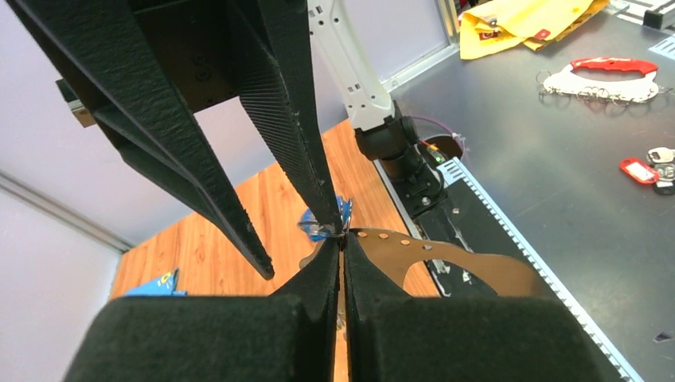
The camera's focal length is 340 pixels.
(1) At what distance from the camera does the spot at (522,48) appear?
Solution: 67.6 cm
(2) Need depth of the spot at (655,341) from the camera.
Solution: 33.3 cm
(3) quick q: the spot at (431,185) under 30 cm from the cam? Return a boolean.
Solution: false
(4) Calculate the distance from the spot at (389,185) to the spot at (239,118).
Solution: 40.7 cm
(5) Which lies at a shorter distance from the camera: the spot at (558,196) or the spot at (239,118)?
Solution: the spot at (558,196)
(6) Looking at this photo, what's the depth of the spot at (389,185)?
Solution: 61.6 cm
